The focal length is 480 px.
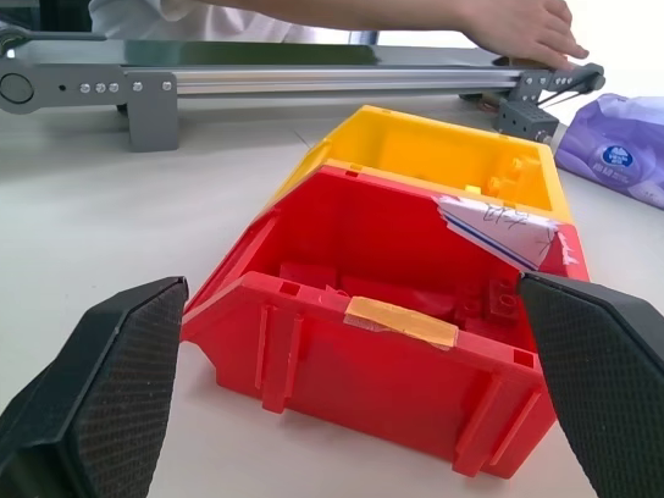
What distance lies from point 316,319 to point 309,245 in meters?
0.107

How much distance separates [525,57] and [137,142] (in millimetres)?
464

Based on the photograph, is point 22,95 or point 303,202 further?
point 22,95

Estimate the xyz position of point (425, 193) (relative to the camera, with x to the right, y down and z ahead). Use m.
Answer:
(0.048, -0.028, 0.252)

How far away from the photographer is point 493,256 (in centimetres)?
25.5

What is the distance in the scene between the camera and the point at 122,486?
6.6 centimetres

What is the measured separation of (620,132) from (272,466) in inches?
19.00

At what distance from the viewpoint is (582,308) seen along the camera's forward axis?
8.2 cm

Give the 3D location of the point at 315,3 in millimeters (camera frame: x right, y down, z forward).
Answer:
(-18, -265, 525)

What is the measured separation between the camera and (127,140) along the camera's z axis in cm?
43.1

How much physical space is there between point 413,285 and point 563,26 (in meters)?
0.473

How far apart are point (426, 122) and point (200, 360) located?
23.1 cm

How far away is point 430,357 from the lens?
174 mm

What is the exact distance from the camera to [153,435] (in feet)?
0.255

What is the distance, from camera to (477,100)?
681mm

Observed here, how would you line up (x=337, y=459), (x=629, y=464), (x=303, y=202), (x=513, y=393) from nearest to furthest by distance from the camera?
(x=629, y=464) → (x=513, y=393) → (x=337, y=459) → (x=303, y=202)

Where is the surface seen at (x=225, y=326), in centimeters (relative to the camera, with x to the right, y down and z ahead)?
(-4.3, 3.1, 19.3)

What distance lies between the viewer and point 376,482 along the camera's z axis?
0.652ft

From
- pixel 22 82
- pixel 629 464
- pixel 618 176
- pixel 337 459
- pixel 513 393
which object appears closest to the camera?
pixel 629 464

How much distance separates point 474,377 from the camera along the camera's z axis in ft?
0.570

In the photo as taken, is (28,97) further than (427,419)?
Yes

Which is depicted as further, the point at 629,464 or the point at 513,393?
the point at 513,393
